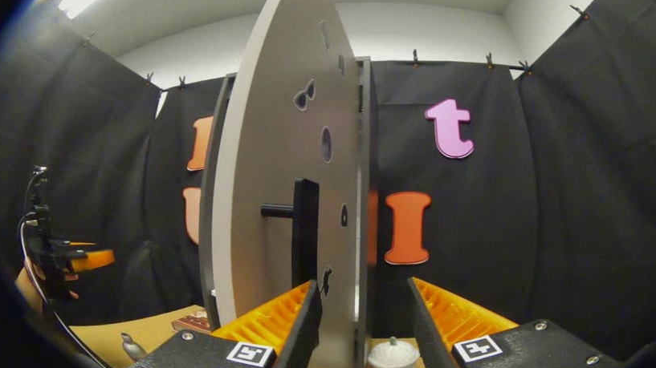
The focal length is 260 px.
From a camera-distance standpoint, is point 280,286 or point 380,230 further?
point 380,230

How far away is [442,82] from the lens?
87.9 centimetres

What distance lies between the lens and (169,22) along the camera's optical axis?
1.660 m

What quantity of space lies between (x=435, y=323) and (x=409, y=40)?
6.668 feet

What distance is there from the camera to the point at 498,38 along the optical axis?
143.3cm

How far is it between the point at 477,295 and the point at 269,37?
96.0 centimetres

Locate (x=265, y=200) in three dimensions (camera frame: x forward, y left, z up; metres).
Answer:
(0.170, 0.042, -0.013)

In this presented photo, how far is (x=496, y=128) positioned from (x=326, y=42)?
31.41 inches

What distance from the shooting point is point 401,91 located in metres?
0.914

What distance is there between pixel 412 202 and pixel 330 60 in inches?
25.15

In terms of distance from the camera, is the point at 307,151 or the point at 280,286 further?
the point at 307,151

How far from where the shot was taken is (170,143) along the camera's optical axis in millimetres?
1058

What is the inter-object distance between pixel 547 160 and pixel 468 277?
0.552 metres

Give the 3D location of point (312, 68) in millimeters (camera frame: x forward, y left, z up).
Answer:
(256, 20, 143)

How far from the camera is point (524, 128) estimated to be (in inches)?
29.41

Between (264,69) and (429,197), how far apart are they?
0.771 metres

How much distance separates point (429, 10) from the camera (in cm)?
162.3

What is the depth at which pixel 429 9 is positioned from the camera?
1.626 m

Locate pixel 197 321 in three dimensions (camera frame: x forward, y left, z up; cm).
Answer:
(43.5, 29.5, -34.6)

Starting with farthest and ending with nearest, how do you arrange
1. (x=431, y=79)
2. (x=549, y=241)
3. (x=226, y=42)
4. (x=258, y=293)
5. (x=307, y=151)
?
1. (x=226, y=42)
2. (x=431, y=79)
3. (x=549, y=241)
4. (x=307, y=151)
5. (x=258, y=293)

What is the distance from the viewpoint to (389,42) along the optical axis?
159.8 cm

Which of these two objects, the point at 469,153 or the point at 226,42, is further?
the point at 226,42

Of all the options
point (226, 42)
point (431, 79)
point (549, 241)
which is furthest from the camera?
point (226, 42)
